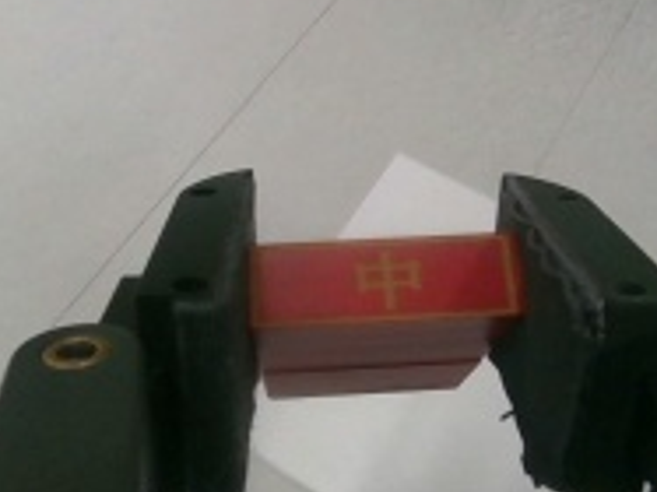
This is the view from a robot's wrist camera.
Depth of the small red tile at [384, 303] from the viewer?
That's 9.9 cm.
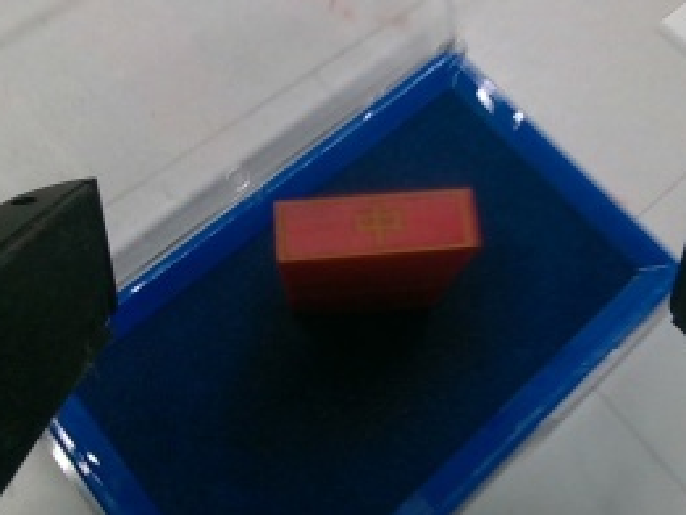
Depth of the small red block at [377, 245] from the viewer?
That's 9.3 cm.
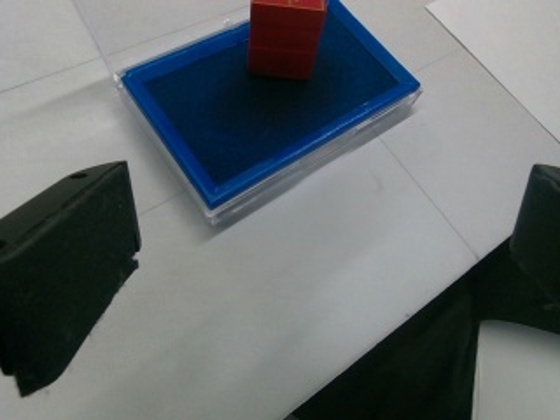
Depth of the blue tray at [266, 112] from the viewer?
That's 18.8 cm.
